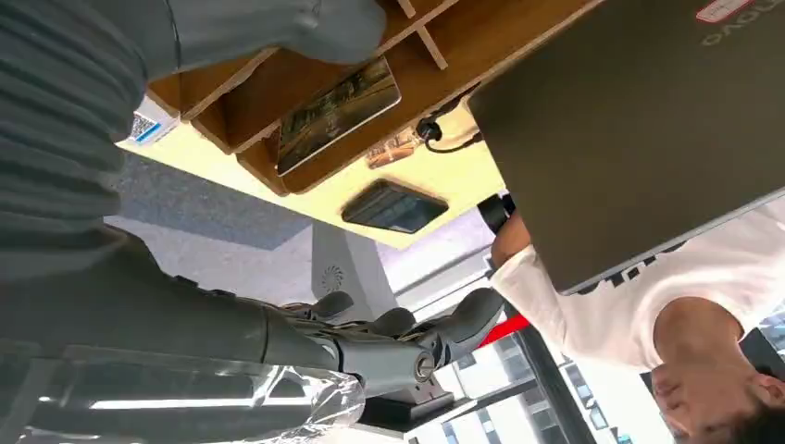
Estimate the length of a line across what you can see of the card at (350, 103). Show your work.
True span ~ 5.3 cm
Edges: (279, 148), (393, 77)
Span in pixels = sqrt((393 - 279)**2 + (148 - 77)**2) = 134 px
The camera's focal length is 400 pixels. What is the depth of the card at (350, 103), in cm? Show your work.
Distance = focal length * true span / span in pixels = 400 * 5.3 / 134 = 15.8 cm
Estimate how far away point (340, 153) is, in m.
0.189
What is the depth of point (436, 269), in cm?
353.3
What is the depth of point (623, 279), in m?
0.819
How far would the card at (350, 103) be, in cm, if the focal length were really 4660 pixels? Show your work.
Distance = focal length * true span / span in pixels = 4660 * 5.3 / 134 = 184.3 cm
